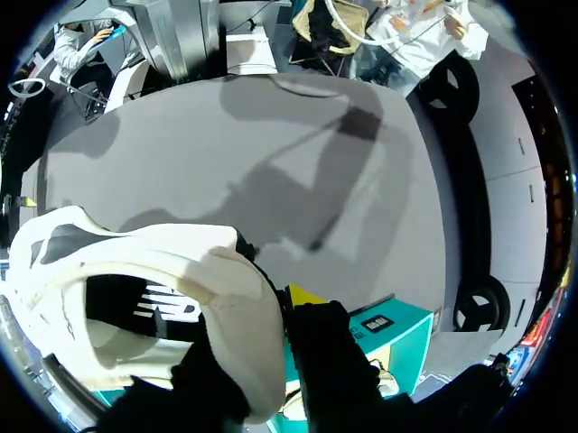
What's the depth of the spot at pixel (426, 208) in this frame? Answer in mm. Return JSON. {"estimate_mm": 450}
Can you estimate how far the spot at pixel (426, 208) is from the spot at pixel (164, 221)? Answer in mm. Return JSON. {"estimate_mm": 672}
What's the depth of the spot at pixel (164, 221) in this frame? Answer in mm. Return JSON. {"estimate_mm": 325}
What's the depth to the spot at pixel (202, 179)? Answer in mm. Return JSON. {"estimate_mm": 347}
